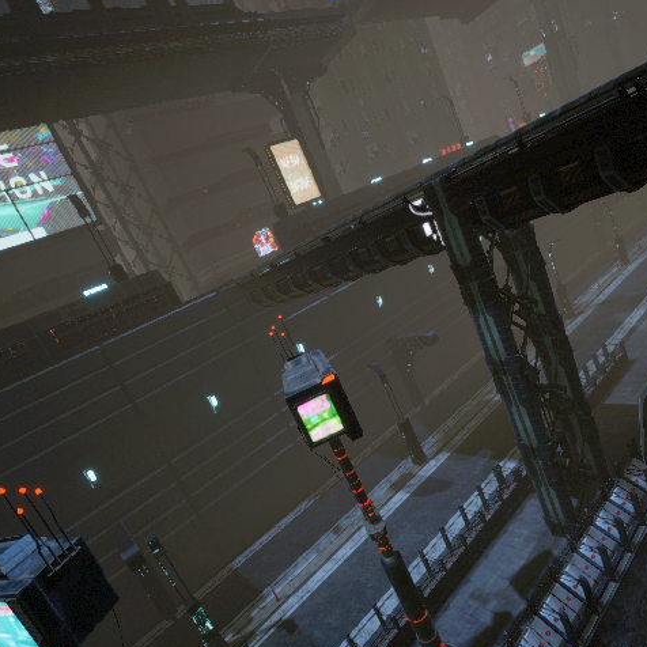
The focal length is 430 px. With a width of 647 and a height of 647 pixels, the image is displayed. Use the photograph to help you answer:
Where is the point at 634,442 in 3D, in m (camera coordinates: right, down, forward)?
(10.89, 4.23, 15.09)

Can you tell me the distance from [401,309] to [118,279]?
1702cm

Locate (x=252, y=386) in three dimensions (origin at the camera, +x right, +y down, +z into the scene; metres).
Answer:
(-3.67, 3.34, 22.11)

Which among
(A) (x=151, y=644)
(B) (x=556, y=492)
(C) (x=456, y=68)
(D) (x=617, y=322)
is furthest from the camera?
(C) (x=456, y=68)

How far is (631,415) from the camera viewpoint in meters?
18.3

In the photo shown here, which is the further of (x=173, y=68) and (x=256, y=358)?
(x=173, y=68)

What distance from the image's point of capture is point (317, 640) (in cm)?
1384

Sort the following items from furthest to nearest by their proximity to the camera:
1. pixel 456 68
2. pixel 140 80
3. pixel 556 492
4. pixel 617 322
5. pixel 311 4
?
pixel 456 68 → pixel 311 4 → pixel 617 322 → pixel 140 80 → pixel 556 492

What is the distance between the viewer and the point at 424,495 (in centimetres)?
1893

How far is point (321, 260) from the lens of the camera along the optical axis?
16.8 metres

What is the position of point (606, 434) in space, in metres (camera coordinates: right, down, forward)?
(11.74, 4.66, 17.83)

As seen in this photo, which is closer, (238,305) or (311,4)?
(238,305)

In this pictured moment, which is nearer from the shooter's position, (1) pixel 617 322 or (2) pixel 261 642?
(2) pixel 261 642

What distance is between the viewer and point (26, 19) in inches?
747

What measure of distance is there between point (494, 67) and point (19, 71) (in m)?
77.2

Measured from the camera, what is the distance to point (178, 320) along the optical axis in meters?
20.2

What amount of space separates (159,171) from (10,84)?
497 inches

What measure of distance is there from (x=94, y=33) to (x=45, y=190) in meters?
10.6

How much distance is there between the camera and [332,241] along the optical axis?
1514 cm

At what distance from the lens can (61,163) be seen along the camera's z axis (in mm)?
27862

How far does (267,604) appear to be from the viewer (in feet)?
54.1

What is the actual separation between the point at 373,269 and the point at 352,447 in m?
13.3

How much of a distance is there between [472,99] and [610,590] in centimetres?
8452
